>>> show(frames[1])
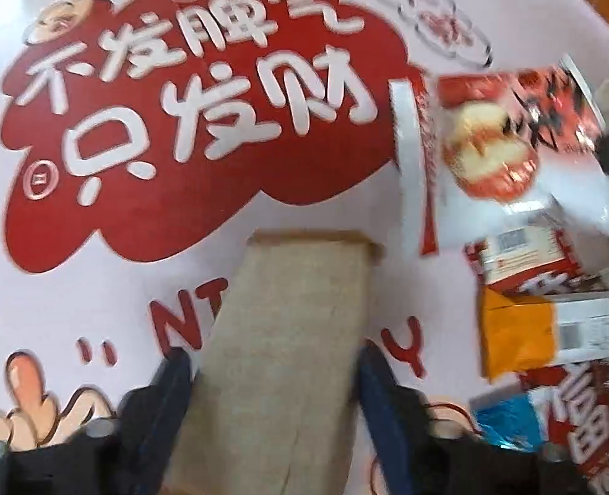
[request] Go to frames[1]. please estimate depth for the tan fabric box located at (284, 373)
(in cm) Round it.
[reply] approximately 11 cm
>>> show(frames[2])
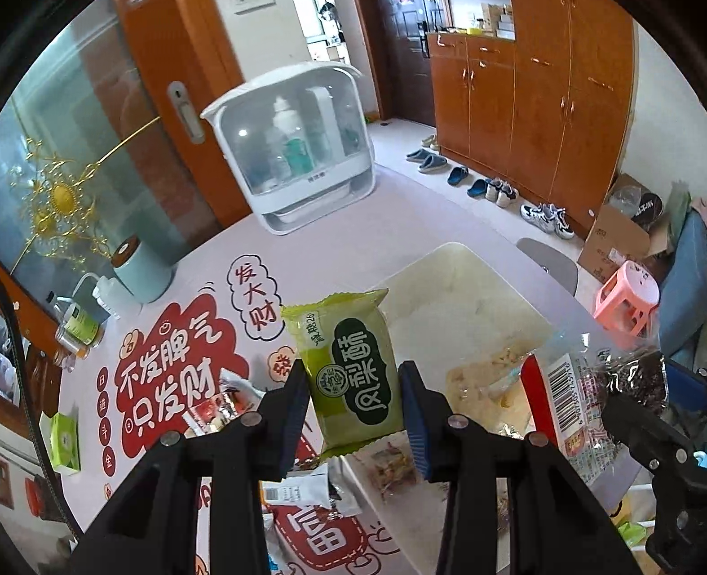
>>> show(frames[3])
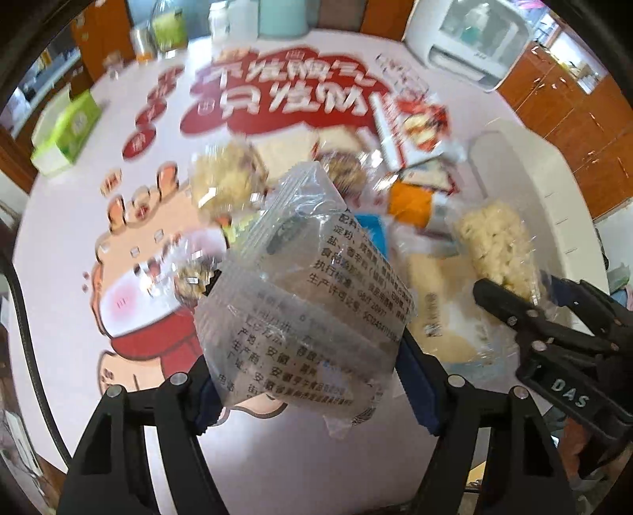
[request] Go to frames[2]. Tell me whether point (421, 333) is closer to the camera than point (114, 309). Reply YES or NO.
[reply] YES
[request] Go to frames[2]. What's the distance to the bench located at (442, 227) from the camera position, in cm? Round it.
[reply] approximately 45 cm
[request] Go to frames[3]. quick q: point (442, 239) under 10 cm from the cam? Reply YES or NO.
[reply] NO
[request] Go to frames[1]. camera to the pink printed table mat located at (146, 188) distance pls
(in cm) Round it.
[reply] approximately 20 cm
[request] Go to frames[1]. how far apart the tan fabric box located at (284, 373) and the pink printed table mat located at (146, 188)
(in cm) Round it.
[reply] approximately 14 cm
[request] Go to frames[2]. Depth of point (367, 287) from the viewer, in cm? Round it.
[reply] approximately 40 cm
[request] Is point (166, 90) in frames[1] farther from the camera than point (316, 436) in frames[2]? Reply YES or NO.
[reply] NO
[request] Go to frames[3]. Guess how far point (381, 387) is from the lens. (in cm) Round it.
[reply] approximately 10 cm
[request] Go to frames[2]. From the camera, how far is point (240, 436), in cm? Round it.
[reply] approximately 7 cm
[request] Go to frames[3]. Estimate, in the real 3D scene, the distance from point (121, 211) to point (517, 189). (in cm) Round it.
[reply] approximately 40 cm
